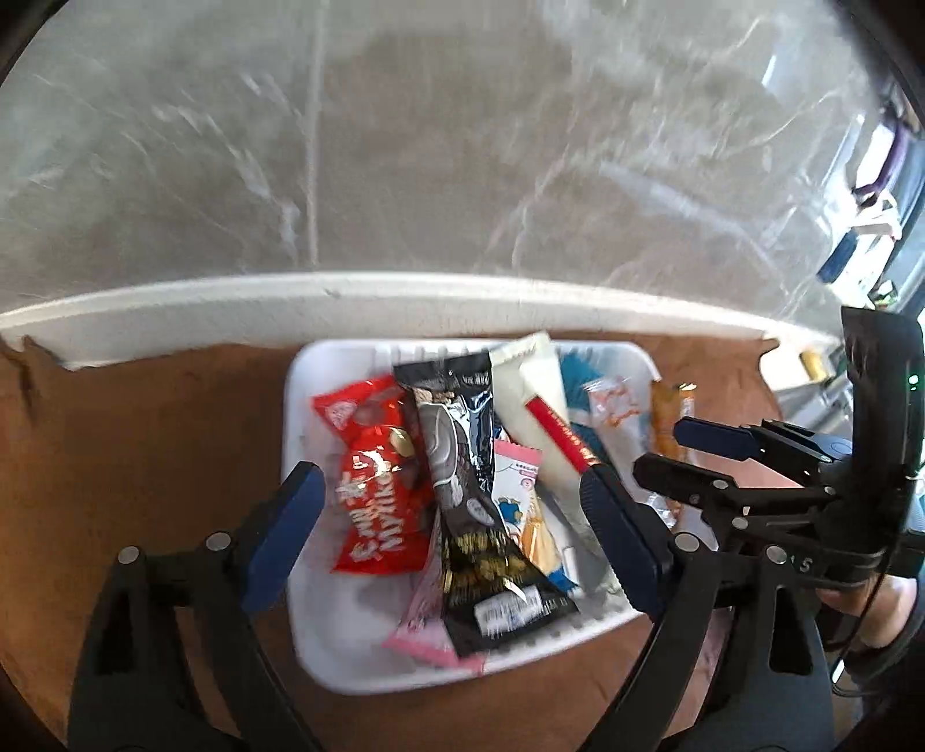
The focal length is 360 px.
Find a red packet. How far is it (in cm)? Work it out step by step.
Position in the image: (379, 486)
Opposite edges: (339, 481), (429, 470)
Apparent span = √((429 - 339)² + (481 - 470)²) = 91 px
Physical span ≈ 4.8 cm
Depth = focal length × physical span / apparent span = 360 × 4.8 / 91 = 19.0 cm
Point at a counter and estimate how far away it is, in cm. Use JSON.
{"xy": [347, 307], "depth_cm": 23.1}
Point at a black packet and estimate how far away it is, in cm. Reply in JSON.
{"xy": [469, 486], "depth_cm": 17.9}
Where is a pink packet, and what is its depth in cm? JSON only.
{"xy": [431, 631], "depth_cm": 13.8}
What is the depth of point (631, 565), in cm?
7.1
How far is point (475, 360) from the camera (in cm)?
21.2
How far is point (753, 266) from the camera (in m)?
0.29
